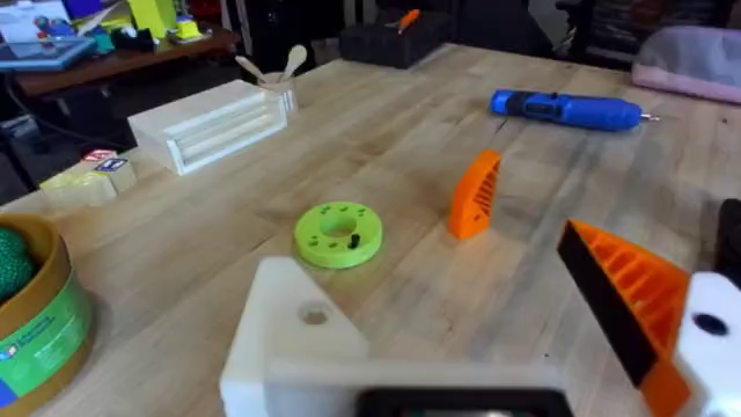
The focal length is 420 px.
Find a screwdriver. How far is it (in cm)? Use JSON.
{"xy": [565, 109], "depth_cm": 61.6}
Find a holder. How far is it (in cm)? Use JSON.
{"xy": [281, 92], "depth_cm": 66.7}
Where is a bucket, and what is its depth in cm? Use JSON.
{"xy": [34, 319], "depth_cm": 27.6}
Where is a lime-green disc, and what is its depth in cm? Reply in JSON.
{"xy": [337, 235], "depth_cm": 44.2}
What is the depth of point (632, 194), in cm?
49.6
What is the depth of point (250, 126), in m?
0.630
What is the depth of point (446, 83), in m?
0.789
